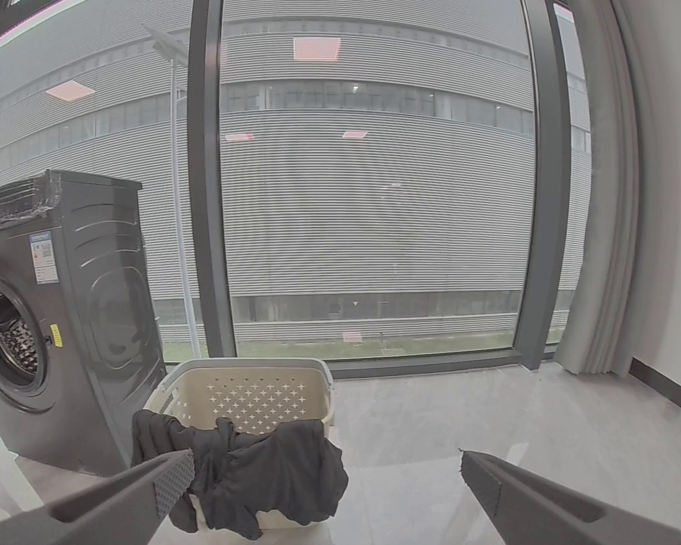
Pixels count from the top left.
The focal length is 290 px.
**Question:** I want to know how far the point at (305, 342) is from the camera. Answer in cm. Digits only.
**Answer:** 122.6

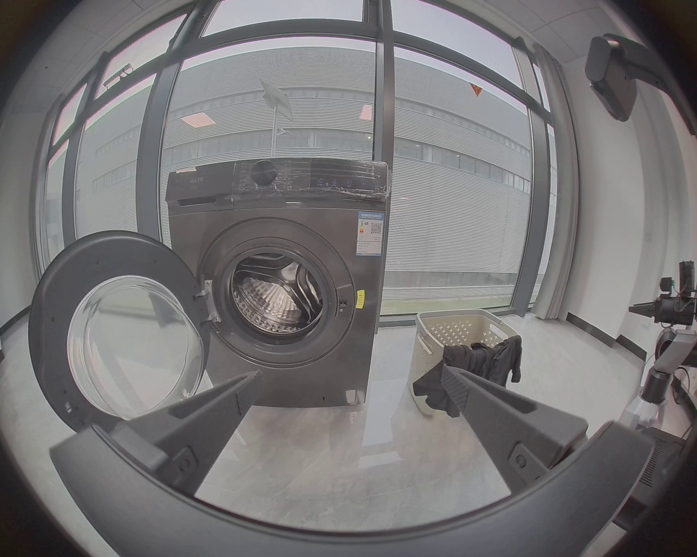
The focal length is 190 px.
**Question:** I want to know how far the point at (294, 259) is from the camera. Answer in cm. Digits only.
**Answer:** 45.4

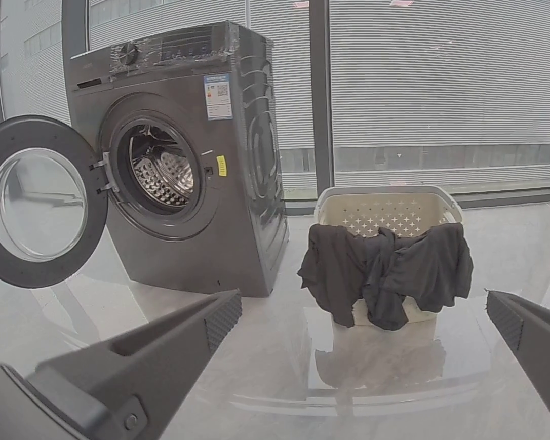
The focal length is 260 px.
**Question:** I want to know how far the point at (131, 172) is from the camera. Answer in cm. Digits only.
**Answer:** 86.1

